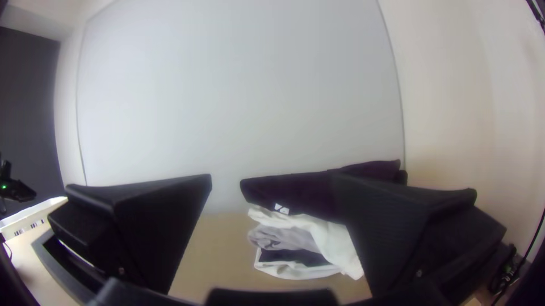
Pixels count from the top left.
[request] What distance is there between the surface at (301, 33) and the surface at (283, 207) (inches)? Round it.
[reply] 25
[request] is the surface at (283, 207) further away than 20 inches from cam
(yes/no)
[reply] No
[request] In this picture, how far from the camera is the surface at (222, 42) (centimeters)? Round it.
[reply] 72
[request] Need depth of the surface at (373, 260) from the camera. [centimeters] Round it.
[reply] 6
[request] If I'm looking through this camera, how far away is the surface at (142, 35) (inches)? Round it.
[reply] 29
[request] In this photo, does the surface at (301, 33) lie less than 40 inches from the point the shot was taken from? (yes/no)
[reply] Yes
